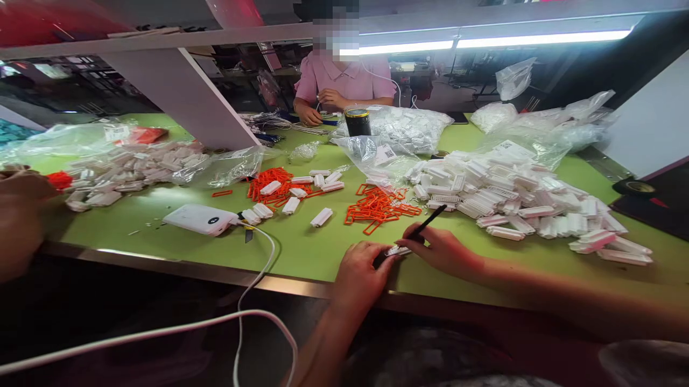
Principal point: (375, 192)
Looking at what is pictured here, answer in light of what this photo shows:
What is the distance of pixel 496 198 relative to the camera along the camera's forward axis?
355 mm

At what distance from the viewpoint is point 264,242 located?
35.7 centimetres

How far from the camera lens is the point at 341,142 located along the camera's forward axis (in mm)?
401

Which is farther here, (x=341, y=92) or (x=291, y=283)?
(x=341, y=92)

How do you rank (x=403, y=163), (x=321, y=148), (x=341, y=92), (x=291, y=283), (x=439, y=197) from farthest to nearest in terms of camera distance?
(x=341, y=92) > (x=321, y=148) > (x=403, y=163) > (x=439, y=197) > (x=291, y=283)

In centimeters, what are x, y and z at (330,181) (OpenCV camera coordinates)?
(-11.7, -3.8, 45.9)

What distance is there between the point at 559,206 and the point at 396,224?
12.82 inches

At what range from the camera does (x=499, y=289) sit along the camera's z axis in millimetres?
235

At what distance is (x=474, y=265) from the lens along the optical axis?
0.779ft

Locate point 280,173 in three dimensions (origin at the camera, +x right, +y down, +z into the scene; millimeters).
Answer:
(-278, -76, 513)

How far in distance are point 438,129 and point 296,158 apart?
0.478 meters

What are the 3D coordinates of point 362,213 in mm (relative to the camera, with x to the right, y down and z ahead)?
(-27, 62, 383)

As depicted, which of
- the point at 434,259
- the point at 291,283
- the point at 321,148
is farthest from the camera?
the point at 321,148

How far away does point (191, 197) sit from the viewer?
1.578ft

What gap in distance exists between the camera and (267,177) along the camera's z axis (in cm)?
48.7

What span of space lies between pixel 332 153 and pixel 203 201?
39.5cm

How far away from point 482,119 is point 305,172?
2.256 ft

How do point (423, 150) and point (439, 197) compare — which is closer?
point (439, 197)

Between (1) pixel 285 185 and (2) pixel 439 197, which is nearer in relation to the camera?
(2) pixel 439 197

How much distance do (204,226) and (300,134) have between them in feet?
1.760

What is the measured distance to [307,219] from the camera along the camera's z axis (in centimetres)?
38.8

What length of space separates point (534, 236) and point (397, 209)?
0.261 meters

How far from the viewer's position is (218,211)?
1.285ft
